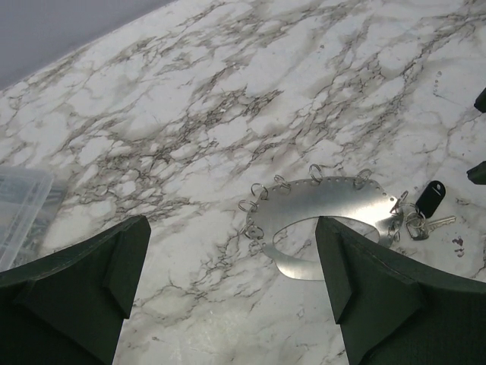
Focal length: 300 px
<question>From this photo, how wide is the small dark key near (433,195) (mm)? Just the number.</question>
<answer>22</answer>
